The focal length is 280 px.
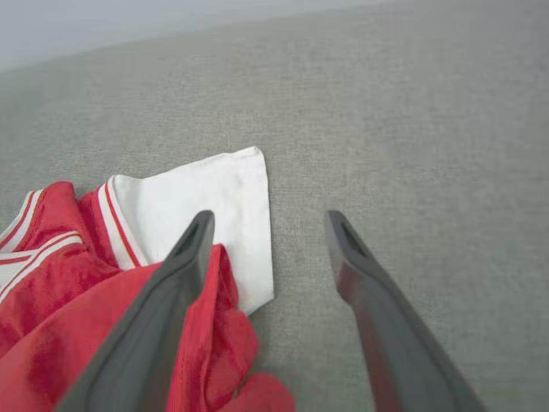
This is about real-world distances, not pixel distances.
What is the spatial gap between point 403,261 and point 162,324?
0.463 feet

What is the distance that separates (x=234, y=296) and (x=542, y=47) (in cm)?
31.3

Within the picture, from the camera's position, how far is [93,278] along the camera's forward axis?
0.562 feet

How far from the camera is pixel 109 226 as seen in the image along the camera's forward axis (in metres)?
0.197

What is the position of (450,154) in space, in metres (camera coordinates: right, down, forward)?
(0.118, -0.035, 0.189)

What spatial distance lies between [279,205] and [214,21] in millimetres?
438

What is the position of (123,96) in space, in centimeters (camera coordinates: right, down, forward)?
(-15.9, -11.6, 28.6)

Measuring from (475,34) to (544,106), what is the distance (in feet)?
0.312

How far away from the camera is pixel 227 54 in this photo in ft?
0.952

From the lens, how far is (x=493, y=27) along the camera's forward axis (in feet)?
0.799

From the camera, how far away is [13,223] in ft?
0.692

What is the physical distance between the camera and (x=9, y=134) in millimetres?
297

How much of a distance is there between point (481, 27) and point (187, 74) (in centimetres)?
28.1

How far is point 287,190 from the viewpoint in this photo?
196 millimetres

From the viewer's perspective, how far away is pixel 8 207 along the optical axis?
0.789 ft

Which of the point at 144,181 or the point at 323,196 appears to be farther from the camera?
the point at 144,181

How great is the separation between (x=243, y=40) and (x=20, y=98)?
0.296 meters

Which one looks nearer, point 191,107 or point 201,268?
point 201,268

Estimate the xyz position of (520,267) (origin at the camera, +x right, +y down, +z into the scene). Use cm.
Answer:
(13.5, 3.4, 15.3)

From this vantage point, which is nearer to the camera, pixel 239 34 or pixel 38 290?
pixel 38 290

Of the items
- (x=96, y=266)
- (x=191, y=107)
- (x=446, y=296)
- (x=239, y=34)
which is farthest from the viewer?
(x=239, y=34)

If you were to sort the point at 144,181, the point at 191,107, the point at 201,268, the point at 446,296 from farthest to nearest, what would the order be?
the point at 191,107 > the point at 144,181 > the point at 446,296 > the point at 201,268

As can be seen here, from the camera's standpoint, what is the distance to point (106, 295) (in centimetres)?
15.9
